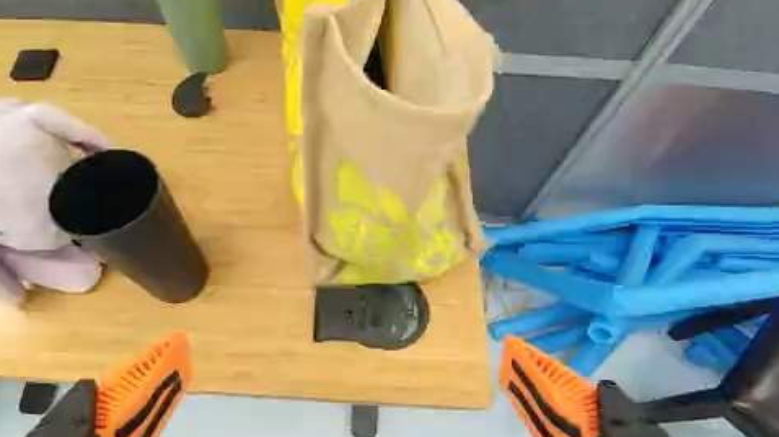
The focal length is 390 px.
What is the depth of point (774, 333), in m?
0.75
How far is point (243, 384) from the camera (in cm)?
40.7
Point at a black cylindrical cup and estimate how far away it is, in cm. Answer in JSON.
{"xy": [110, 201], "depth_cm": 36.9}
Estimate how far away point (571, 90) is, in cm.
79.0
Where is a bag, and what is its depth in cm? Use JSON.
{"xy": [382, 185], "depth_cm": 26.0}
